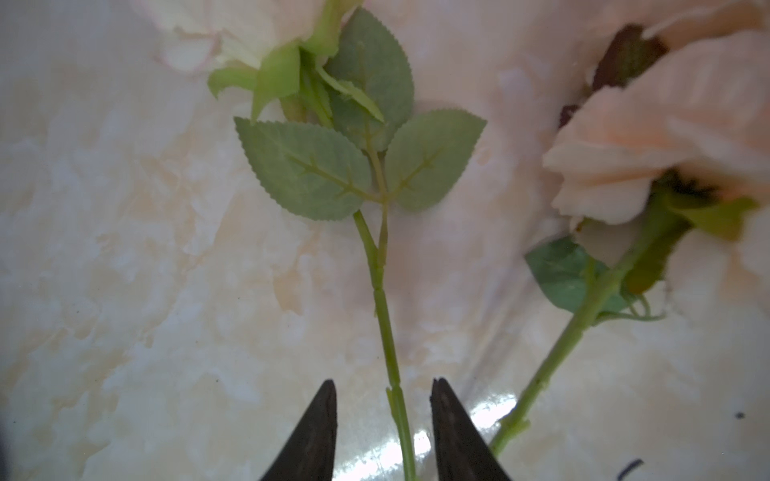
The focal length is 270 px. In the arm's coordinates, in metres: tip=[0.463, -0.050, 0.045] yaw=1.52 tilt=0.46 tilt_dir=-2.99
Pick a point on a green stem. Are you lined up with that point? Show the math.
Green stem: at (397, 401)
Where the gripper would land: (386, 355)
Offset right in the image ~ 0.005 m
Offset up in the image ~ -0.021 m
Image right, in the arm's axes = (cos(yaw), sin(yaw)) = (cos(1.52), sin(1.52)) = (0.051, 0.999)
Image up, in the arm's axes = (-sin(yaw), cos(yaw)) = (-0.999, 0.051)
Move = offset right * image right + offset up * image up = 0.005 * (0.051, 0.999) + (-0.021) * (-0.999, 0.051) = (0.021, 0.004) m
New position = tip + move = (0.463, -0.050) + (0.021, 0.004) = (0.484, -0.046) m
Length of the move = sqrt(0.021**2 + 0.004**2) = 0.021 m
Lined up (within 0.02 m)? 0.021 >= 0.02, so no
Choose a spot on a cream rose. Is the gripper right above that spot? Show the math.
Cream rose: at (688, 117)
Where the gripper would land: (386, 355)
Offset right in the image ~ 0.076 m
Offset up in the image ~ 0.078 m
Image right, in the arm's axes = (cos(yaw), sin(yaw)) = (cos(1.52), sin(1.52)) = (0.051, 0.999)
Image up, in the arm's axes = (-sin(yaw), cos(yaw)) = (-0.999, 0.051)
Move = offset right * image right + offset up * image up = 0.076 * (0.051, 0.999) + 0.078 * (-0.999, 0.051) = (-0.074, 0.080) m
New position = tip + move = (0.463, -0.050) + (-0.074, 0.080) = (0.389, 0.030) m
Length of the move = sqrt((-0.074)**2 + 0.080**2) = 0.109 m
Lined up (within 0.02 m)? 0.109 >= 0.02, so no
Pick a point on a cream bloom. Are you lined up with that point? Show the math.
Cream bloom: at (215, 32)
Where the gripper would land: (386, 355)
Offset right in the image ~ -0.052 m
Offset up in the image ~ 0.115 m
Image right, in the arm's axes = (cos(yaw), sin(yaw)) = (cos(1.52), sin(1.52)) = (0.051, 0.999)
Image up, in the arm's axes = (-sin(yaw), cos(yaw)) = (-0.999, 0.051)
Move = offset right * image right + offset up * image up = -0.052 * (0.051, 0.999) + 0.115 * (-0.999, 0.051) = (-0.118, -0.046) m
New position = tip + move = (0.463, -0.050) + (-0.118, -0.046) = (0.345, -0.096) m
Length of the move = sqrt((-0.118)**2 + (-0.046)**2) = 0.127 m
Lined up (within 0.02 m)? 0.127 >= 0.02, so no
